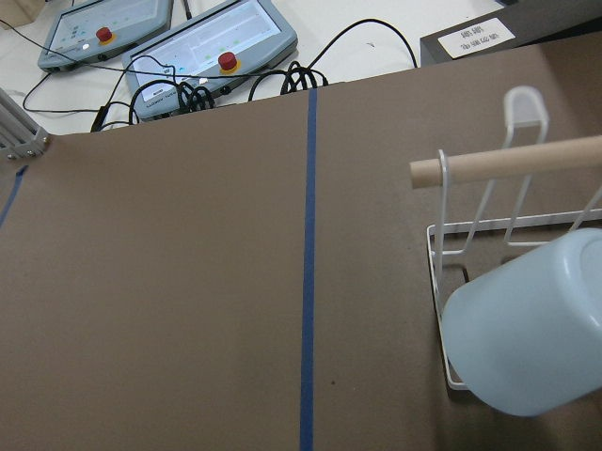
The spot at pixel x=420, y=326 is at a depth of 13.4 inches.
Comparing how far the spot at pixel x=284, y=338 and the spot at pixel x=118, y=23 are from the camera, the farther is the spot at pixel x=118, y=23.
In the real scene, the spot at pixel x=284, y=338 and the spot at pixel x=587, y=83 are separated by 15.0 inches, point to point.
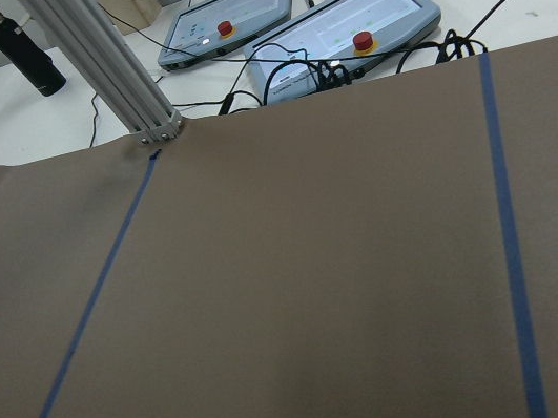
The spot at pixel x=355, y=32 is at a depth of 29.7 inches.
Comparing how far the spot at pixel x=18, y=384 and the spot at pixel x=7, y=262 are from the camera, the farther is the spot at pixel x=7, y=262.
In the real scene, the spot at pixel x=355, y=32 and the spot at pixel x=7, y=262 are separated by 23.3 inches, point to point.
